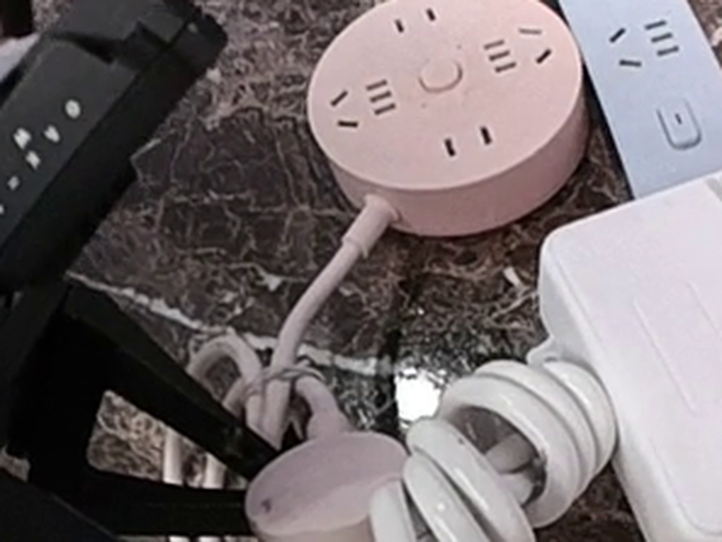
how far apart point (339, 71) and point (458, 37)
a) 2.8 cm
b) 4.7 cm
b)
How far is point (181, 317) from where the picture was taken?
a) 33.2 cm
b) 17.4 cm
a)
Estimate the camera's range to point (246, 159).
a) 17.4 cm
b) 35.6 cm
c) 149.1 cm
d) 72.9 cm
b)
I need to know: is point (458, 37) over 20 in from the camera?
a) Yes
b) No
b)
